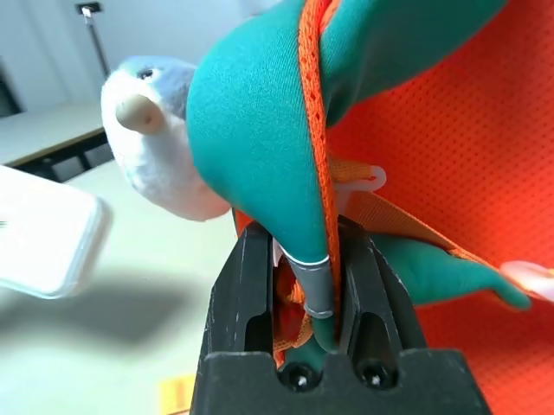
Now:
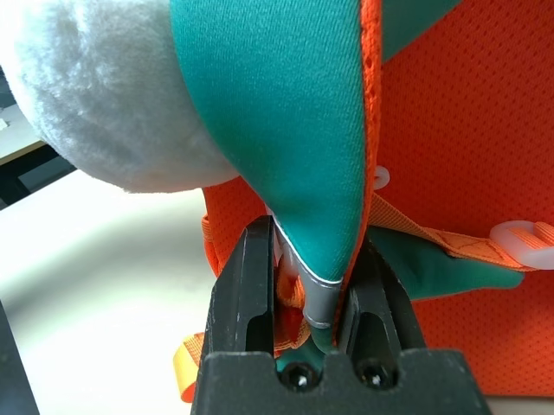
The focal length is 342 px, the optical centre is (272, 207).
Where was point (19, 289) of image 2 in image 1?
out of view
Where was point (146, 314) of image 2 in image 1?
out of view
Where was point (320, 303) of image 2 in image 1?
moved
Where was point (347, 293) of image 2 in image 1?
on the gripper
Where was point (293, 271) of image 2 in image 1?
moved
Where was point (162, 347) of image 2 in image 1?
out of view
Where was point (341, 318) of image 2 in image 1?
on the gripper
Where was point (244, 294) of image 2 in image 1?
on the gripper
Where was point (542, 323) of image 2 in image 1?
out of view
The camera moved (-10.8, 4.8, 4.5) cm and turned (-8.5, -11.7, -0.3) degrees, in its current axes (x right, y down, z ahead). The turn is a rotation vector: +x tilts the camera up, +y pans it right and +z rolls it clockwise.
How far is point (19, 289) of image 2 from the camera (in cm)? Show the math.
Same point in image 1: out of view, so can't triangulate
Depth by eye ≈ 41.1 cm
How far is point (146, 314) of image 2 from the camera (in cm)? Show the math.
Same point in image 1: out of view, so can't triangulate
Depth by eye ≈ 30.9 cm
